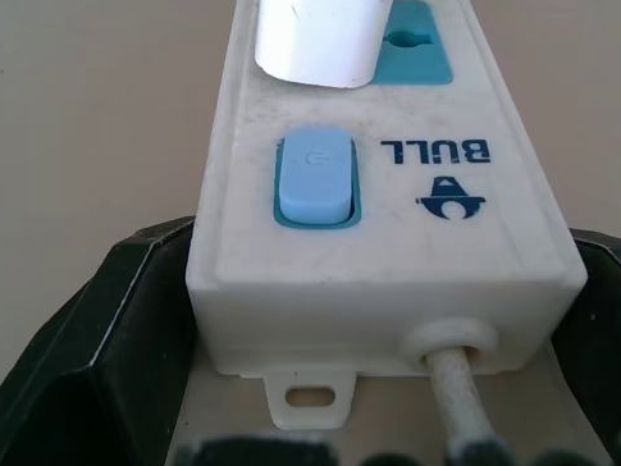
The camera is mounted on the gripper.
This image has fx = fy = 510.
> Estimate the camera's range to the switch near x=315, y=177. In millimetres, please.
77 mm
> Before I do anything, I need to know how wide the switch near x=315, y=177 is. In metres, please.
0.011 m
